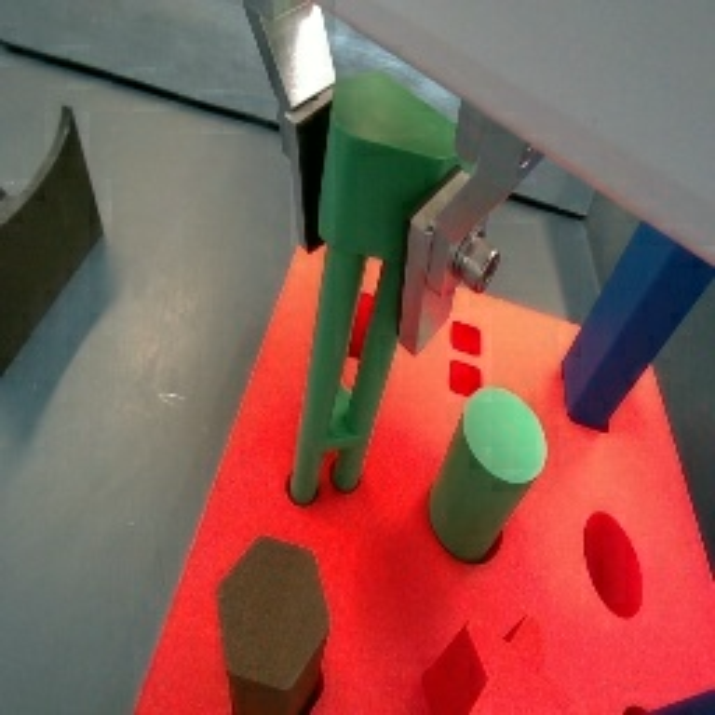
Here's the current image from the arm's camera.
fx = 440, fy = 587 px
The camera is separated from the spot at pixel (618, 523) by 209 millimeters.
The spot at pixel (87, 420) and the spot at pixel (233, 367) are 87 millimeters apart.
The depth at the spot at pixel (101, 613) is 205 millimeters.
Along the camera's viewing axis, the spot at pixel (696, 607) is 192 millimeters out.
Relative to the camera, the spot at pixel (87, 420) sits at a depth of 254 millimeters.
